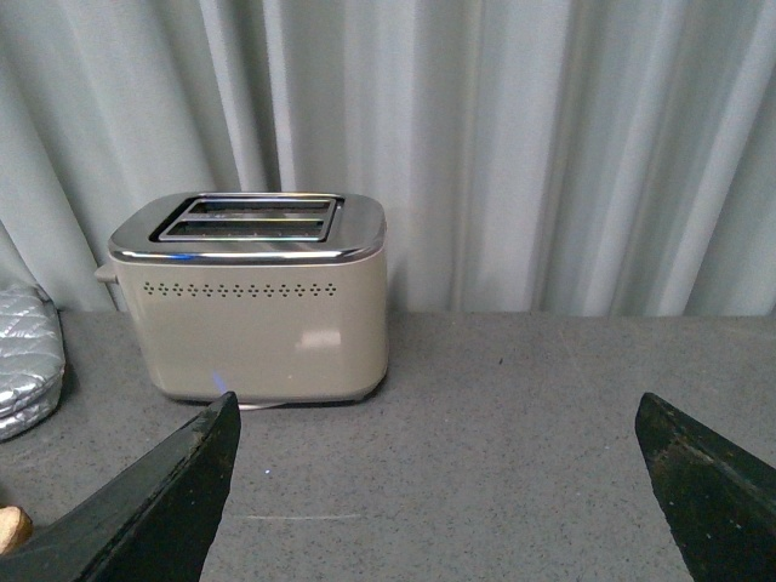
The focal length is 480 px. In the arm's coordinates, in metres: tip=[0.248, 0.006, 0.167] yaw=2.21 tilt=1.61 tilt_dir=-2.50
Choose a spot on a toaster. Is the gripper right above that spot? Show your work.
Toaster: pixel (255, 296)
Spot straight below the gripper: below the picture
Offset right in the picture ≈ -0.129 m
Offset up in the picture ≈ 0.295 m
Picture right, in the arm's axes = (cos(yaw), sin(yaw)) = (cos(2.21), sin(2.21)) = (-0.597, 0.803)
Picture up, in the arm's axes = (-sin(yaw), cos(yaw)) = (-0.803, -0.597)
Move = offset right × picture right + offset up × picture up = -0.129 × (-0.597, 0.803) + 0.295 × (-0.803, -0.597) = (-0.160, -0.280) m
Target = tip + move = (0.248, 0.006) + (-0.160, -0.280) = (0.088, -0.274) m
Distance to move = √((-0.160)² + (-0.280)²) = 0.322 m
Lined up (within 0.02 m)? 0.322 ≥ 0.02, so no
